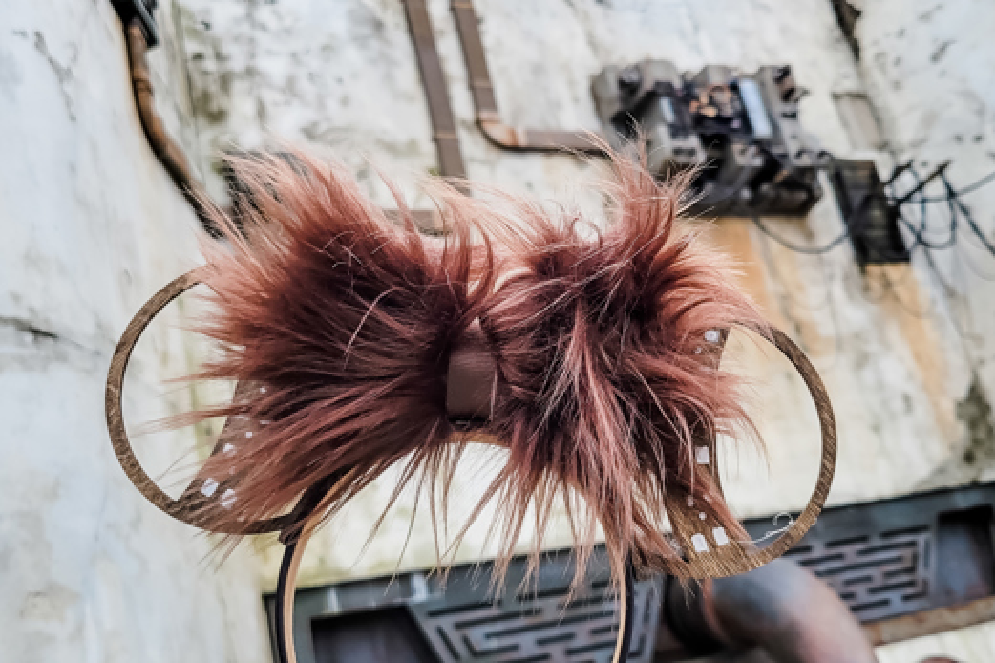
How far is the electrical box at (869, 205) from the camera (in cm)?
285.5
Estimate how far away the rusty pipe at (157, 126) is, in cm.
160.1
